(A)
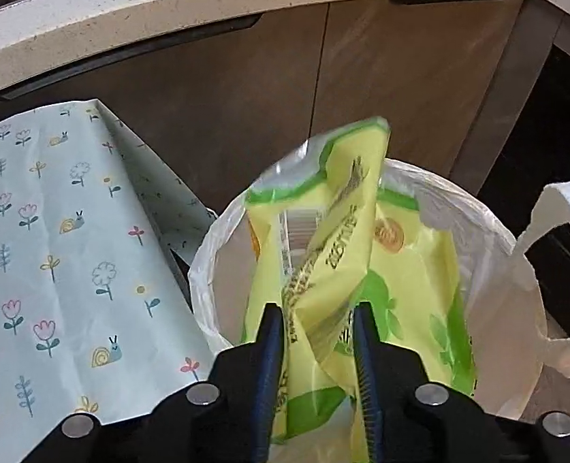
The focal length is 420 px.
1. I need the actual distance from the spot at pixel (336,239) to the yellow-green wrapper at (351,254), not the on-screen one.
0.6 cm
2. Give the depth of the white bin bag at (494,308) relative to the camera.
31.6 cm
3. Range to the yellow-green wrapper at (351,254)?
11.4 cm
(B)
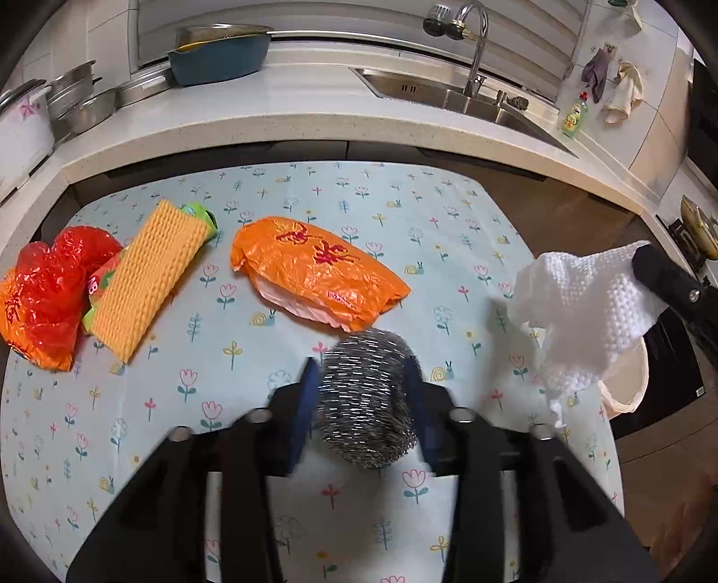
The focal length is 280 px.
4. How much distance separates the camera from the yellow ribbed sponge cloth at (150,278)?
17.5 cm
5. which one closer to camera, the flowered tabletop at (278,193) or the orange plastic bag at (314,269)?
the orange plastic bag
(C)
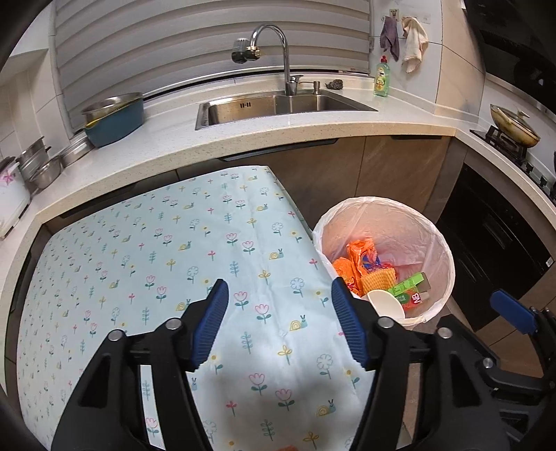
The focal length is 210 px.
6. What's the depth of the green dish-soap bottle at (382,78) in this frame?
75.9 cm
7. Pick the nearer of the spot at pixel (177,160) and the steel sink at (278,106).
the spot at pixel (177,160)
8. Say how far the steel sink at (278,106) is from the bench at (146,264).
83.5 cm
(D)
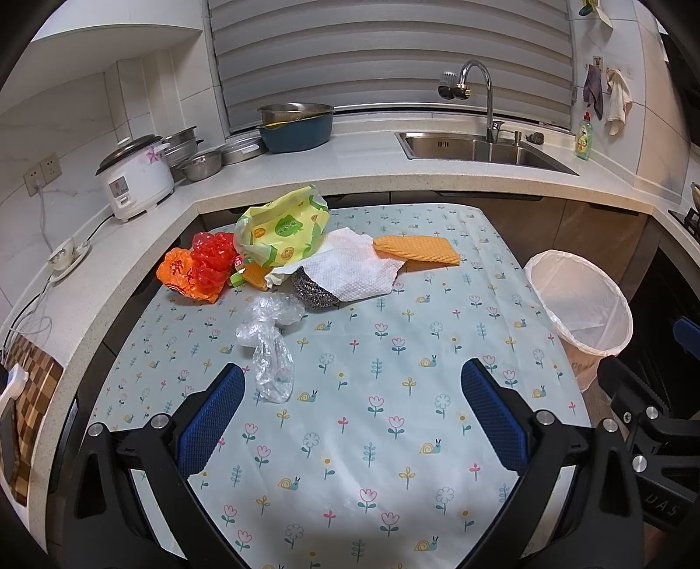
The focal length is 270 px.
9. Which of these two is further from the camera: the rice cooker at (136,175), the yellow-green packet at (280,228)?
the rice cooker
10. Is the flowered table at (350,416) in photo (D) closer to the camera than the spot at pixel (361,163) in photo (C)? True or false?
true
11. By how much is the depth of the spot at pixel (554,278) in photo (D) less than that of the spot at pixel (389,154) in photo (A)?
37.5 cm
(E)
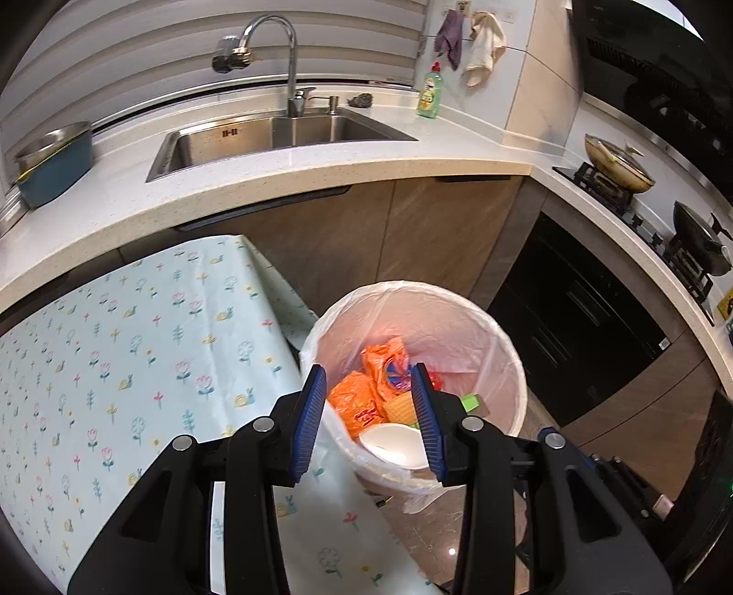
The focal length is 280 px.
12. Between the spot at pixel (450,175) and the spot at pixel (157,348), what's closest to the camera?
the spot at pixel (157,348)
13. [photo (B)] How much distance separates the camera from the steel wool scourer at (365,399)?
11.6 cm
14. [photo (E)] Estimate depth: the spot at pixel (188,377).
21.5 cm
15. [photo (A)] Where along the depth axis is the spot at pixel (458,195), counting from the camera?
32.2 cm
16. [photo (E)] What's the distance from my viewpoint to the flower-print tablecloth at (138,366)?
20.8 cm
